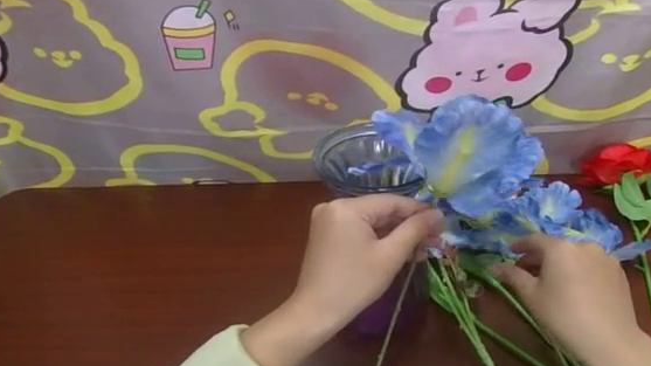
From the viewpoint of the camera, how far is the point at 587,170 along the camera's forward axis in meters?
0.694

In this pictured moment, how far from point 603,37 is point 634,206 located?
21.7 cm

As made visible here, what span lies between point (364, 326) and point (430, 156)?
26.7 cm

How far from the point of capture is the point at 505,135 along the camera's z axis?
0.344 meters

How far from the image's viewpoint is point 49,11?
0.583 meters

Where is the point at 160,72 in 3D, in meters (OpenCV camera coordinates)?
(-0.180, -0.133, 0.613)

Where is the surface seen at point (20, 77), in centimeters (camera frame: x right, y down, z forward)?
(-35.2, -13.4, 65.5)

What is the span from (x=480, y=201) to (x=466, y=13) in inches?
8.46

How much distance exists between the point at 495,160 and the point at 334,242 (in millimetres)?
121

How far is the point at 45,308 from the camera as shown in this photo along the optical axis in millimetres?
596

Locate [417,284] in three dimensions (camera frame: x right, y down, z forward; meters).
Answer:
(0.101, 0.123, 0.592)

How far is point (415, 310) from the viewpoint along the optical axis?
571mm

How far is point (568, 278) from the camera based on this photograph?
388 mm

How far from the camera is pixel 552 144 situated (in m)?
0.701

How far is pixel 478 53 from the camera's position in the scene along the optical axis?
595mm

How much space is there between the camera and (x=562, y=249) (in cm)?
40.4
